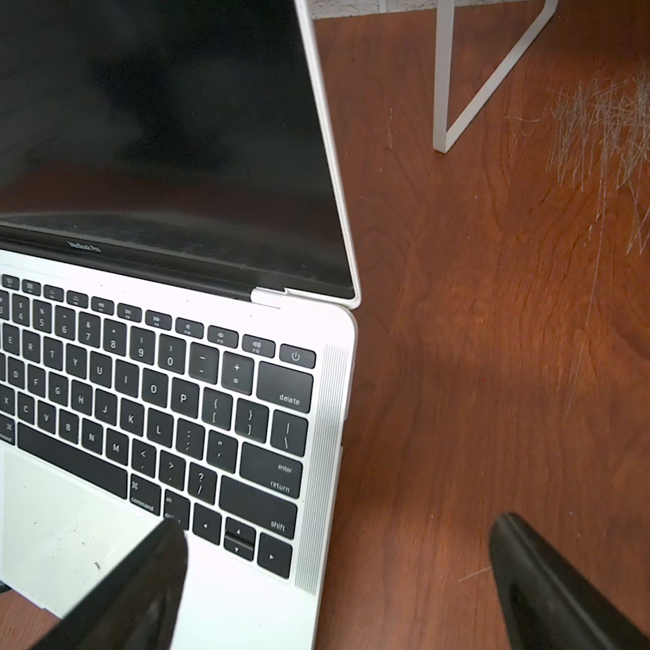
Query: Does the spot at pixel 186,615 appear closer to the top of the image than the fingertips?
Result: No.
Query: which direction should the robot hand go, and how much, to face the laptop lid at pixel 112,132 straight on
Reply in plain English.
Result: Go 3 inches left and 3 inches up.
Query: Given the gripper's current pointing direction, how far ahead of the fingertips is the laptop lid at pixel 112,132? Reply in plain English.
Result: Around 3 inches forward.
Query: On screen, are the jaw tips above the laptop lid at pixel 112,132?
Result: No.
